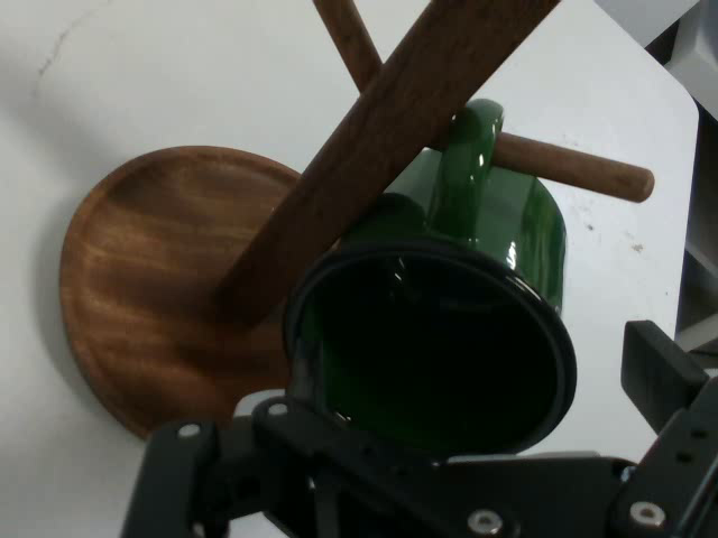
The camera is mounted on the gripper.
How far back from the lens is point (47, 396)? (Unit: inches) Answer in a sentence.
Measured from the camera, point (47, 396) is 9.6 in away.
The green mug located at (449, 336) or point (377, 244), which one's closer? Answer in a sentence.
Weighing point (377, 244) against the green mug located at (449, 336) for camera distance, the nearer is point (377, 244).
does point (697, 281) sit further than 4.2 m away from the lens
No.
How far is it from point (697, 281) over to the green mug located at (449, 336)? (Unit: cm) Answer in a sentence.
As the crow flies, point (697, 281) to the green mug located at (449, 336) is 162.4 cm.
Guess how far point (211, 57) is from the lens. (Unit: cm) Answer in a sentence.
Point (211, 57) sits 36.5 cm from the camera.
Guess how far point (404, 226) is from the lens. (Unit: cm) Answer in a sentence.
Measured from the camera, point (404, 226) is 20.4 cm away.
